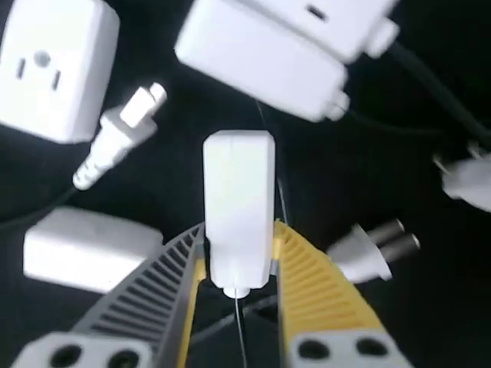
At what distance from the camera does the white round-tipped plug at (119, 141) appear? [cm] No need to be exact. Format: JSON
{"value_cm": 12}

Estimate the slim white rectangular plastic block at (238, 172)'s real width, not how big it looks in the image. [cm] No need to be exact. Format: JSON
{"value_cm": 2}

Give me the longest visible dimension of the slim white rectangular plastic block at (238, 172). [cm] No need to be exact. Format: JSON
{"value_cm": 6}

